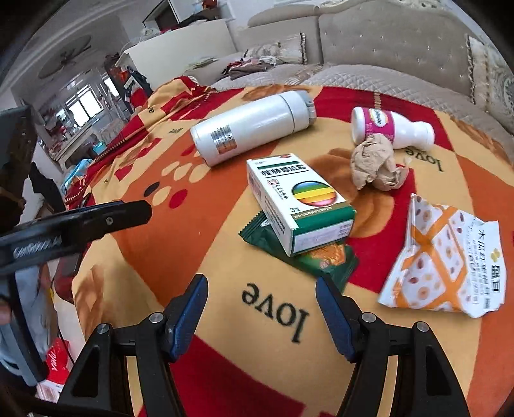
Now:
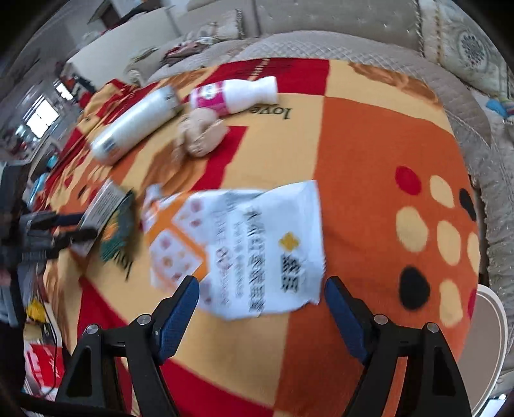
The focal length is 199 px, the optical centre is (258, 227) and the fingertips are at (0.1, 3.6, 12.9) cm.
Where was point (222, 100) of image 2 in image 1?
[392, 131]
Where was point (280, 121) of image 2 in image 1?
[437, 172]
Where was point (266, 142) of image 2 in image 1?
[437, 192]
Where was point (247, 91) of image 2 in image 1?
[411, 131]
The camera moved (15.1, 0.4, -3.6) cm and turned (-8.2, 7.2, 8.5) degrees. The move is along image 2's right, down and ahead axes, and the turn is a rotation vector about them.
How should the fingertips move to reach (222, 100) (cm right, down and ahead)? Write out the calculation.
In image 1: (392, 131)
Lens distortion: too large to triangulate
Estimated depth ≈ 19.8 cm
Right of the camera ≈ -4.4 cm
Down from the camera ≈ -15.2 cm
Offset = (right, down, depth) - fingertips = (-4.4, -15.2, 19.8) - (0.1, 3.6, 12.9) = (-4.5, -18.8, 6.9) cm
Between the fingers? no
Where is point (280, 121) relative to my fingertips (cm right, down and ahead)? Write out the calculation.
In image 1: (437, 172)
Lens distortion: too large to triangulate
Estimated depth ≈ 19.9 cm
Right of the camera ≈ 2.5 cm
Down from the camera ≈ -11.9 cm
Offset = (right, down, depth) - fingertips = (2.5, -11.9, 19.9) - (0.1, 3.6, 12.9) = (2.4, -15.5, 7.0) cm
Between the fingers? no
